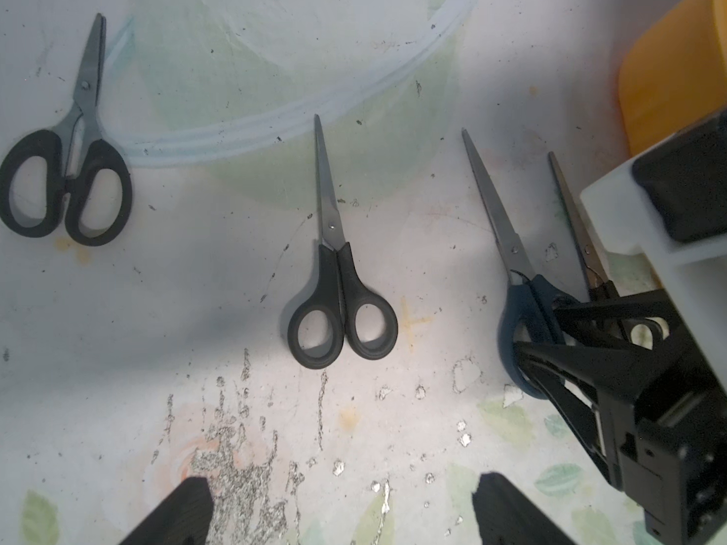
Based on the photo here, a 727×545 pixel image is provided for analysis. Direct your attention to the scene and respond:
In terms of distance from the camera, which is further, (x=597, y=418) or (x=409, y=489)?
(x=409, y=489)

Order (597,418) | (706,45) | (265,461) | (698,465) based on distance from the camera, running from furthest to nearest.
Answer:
(706,45) → (265,461) → (597,418) → (698,465)

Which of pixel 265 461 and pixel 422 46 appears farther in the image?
pixel 422 46

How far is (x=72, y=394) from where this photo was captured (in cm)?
15.5

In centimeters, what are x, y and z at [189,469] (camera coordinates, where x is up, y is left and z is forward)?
(-9.8, 9.2, 16.5)

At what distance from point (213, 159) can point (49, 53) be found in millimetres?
94

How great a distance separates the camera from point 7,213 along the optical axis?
15.5 cm

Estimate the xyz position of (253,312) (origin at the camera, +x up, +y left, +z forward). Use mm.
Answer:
(-21, 62, 181)

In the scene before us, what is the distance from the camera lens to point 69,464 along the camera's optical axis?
15.2cm

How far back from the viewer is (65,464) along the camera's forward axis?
0.15 meters

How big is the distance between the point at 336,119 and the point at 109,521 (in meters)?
0.24

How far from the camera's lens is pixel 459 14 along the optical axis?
232mm

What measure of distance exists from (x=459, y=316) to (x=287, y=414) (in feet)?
0.39

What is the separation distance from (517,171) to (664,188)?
12.9 cm

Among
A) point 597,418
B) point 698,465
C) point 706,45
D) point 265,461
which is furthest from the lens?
point 706,45

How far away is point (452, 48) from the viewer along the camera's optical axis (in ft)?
0.75

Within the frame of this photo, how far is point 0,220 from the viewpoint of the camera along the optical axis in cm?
15.5

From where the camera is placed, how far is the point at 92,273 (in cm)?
16.3

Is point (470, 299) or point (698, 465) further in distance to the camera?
point (470, 299)

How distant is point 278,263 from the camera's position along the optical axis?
0.19m

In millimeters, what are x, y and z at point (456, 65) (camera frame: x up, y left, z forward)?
(126, -60, 228)

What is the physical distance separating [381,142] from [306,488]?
0.20m

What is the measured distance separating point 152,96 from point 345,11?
0.409ft
